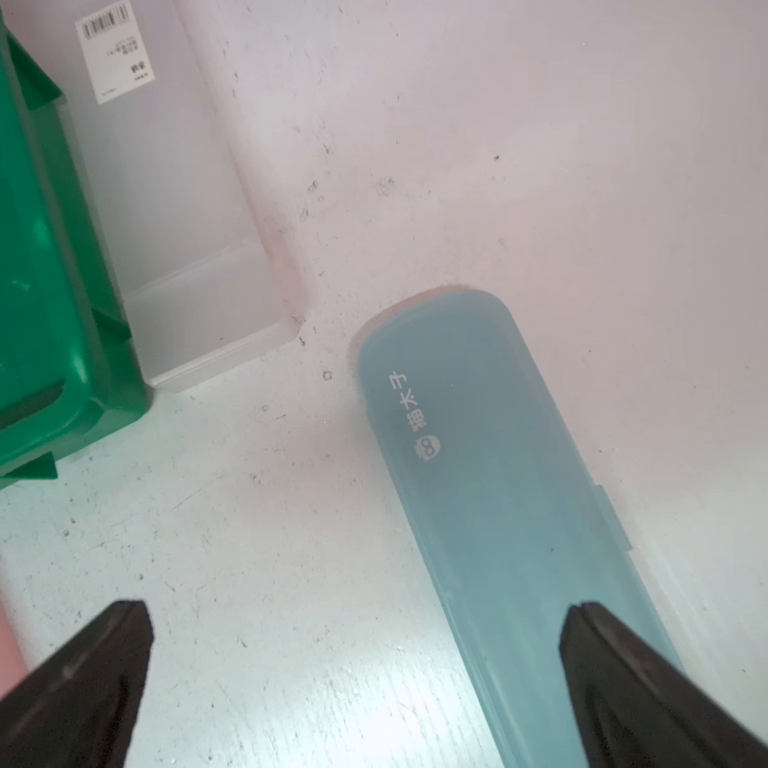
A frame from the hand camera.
- For the white printed sticker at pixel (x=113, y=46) to come in line with the fixed gripper, does it have to move right?
- yes
- In this image, would the blue case at pixel (x=523, y=545) be right or left of the white printed sticker?
- right
- vertically in the picture, does the blue case at pixel (x=523, y=545) go down or up to reach the white printed sticker?
- up
